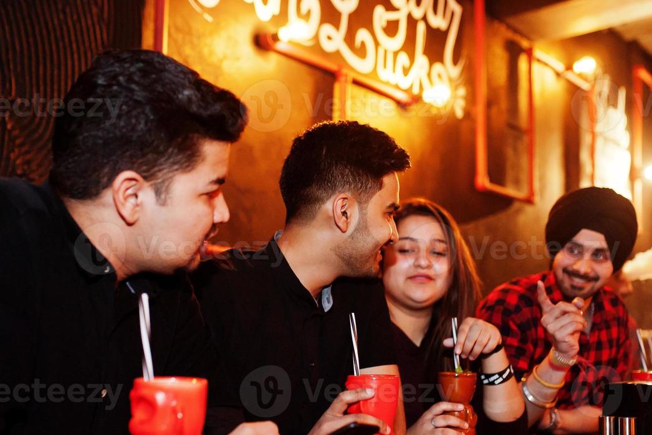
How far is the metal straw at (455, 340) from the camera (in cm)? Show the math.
Endpoints: (453, 317), (458, 373)
Real size ≈ 14.2 cm
Size in the image = √((458 - 453)² + (373 - 317)²) = 56 px
Focal length ≈ 710 px
Depth = focal length · real size / size in the image = 710 · 14.2 / 56 = 180.0 cm
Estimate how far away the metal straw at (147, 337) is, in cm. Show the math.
Endpoints: (143, 293), (148, 380)
Real size ≈ 12.0 cm
Size in the image = √((148 - 143)² + (380 - 293)²) = 87 px
Depth = focal length · real size / size in the image = 710 · 12.0 / 87 = 97.9 cm
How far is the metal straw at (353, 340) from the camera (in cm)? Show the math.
Endpoints: (352, 312), (357, 376)
Real size ≈ 12.4 cm
Size in the image = √((357 - 352)² + (376 - 312)²) = 64 px
Depth = focal length · real size / size in the image = 710 · 12.4 / 64 = 137.6 cm
